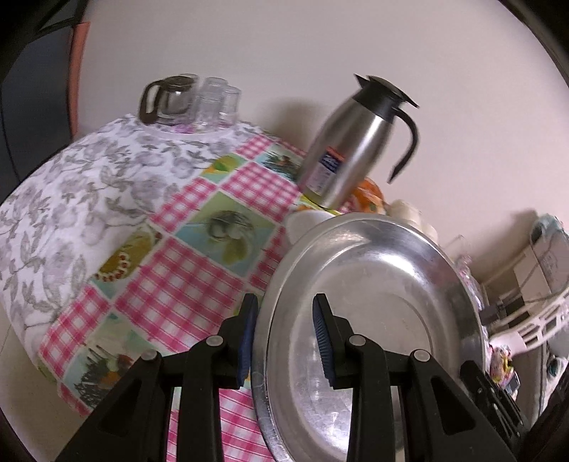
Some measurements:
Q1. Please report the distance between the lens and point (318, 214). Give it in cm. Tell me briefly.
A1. Point (318, 214) sits about 31 cm away.

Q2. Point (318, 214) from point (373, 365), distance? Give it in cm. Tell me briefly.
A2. It comes to 26 cm.

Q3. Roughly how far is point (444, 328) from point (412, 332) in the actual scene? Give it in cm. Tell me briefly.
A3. Approximately 5 cm.

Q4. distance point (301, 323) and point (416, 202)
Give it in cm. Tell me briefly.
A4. Looks like 58 cm.

